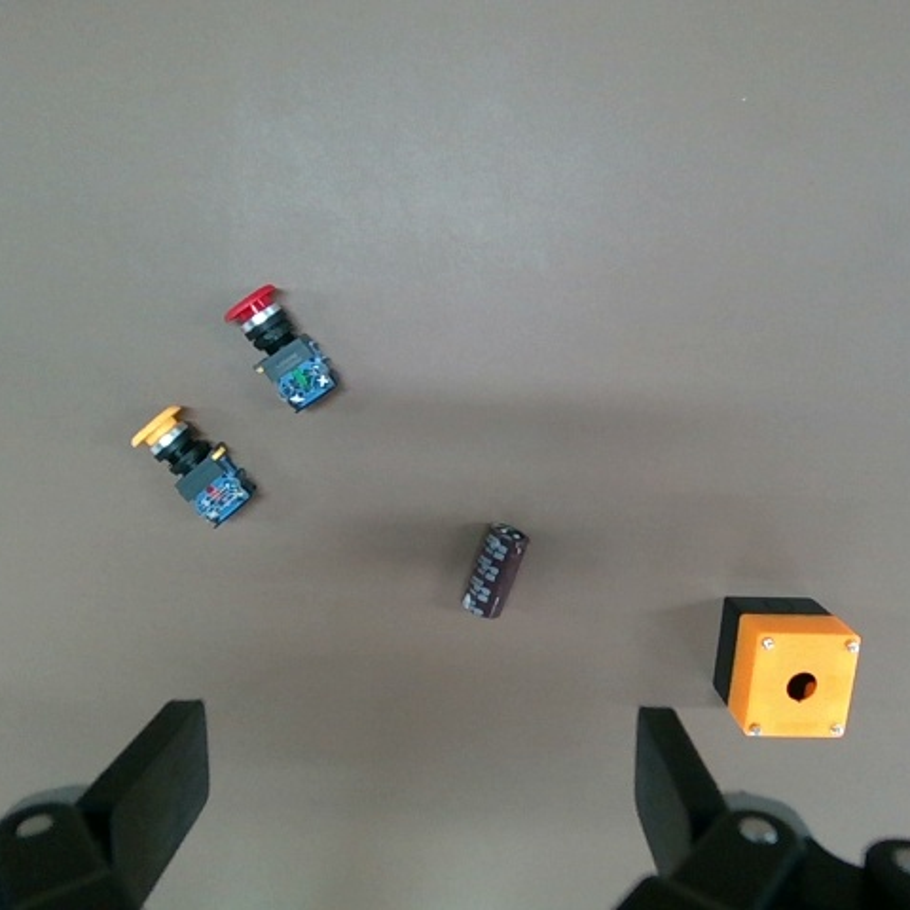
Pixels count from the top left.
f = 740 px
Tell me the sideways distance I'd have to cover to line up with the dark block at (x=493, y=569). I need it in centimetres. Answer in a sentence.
Relative to the jaws, the side-to-side position of the dark block at (x=493, y=569) is 2.6 centimetres to the right.
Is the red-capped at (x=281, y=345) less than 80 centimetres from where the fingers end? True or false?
true
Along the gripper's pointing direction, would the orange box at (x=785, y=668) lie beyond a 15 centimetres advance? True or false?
true
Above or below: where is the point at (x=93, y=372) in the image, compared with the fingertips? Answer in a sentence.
The point at (x=93, y=372) appears above the fingertips in the image.
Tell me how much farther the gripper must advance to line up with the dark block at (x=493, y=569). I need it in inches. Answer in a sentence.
To be level with the dark block at (x=493, y=569), the gripper must still advance 13.4 inches.
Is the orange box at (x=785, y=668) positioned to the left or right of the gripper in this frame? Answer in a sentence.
Measured against the claw, the orange box at (x=785, y=668) lies right.
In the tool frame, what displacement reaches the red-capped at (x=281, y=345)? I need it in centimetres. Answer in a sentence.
The hand-frame displacement from the fingertips to the red-capped at (x=281, y=345) is 11.2 centimetres to the left, 9.5 centimetres up and 32.5 centimetres forward.
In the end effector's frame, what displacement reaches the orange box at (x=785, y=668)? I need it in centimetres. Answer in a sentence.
Measured from the fingertips in the gripper frame, the orange box at (x=785, y=668) lies 22.4 centimetres to the right, 12.1 centimetres down and 31.8 centimetres forward.
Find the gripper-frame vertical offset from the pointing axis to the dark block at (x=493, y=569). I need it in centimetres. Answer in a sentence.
For the arm to point straight at the dark block at (x=493, y=569), its up/down shift in gripper coordinates is 5.8 centimetres down.
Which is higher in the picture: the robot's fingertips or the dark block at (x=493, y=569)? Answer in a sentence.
In the picture, the dark block at (x=493, y=569) appears higher than the robot's fingertips.
